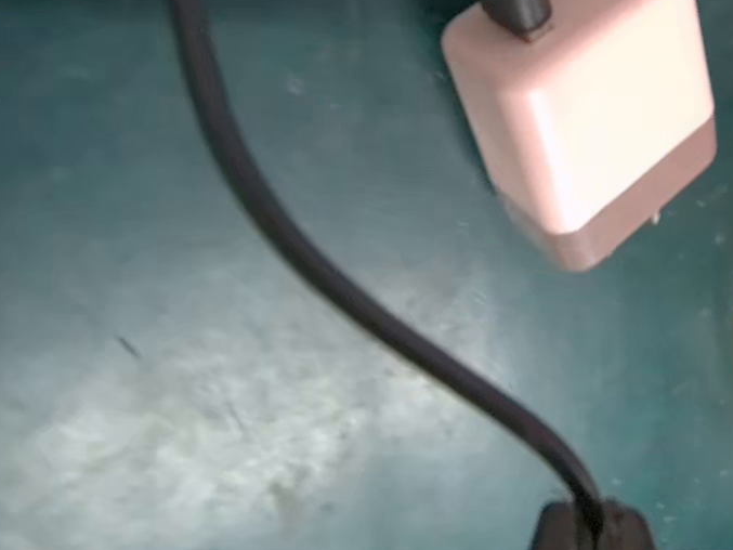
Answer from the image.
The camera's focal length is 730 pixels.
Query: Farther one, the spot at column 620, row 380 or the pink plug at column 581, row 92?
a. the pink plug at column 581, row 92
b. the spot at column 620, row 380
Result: b. the spot at column 620, row 380
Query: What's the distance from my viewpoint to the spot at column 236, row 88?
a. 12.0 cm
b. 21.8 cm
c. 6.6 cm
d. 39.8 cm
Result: a. 12.0 cm
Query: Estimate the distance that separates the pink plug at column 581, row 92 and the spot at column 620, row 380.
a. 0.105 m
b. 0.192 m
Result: a. 0.105 m
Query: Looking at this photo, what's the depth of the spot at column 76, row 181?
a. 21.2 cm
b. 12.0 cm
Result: b. 12.0 cm
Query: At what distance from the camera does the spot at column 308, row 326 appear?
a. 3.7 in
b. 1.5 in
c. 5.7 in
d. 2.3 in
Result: c. 5.7 in
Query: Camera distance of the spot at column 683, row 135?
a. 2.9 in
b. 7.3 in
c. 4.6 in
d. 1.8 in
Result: c. 4.6 in
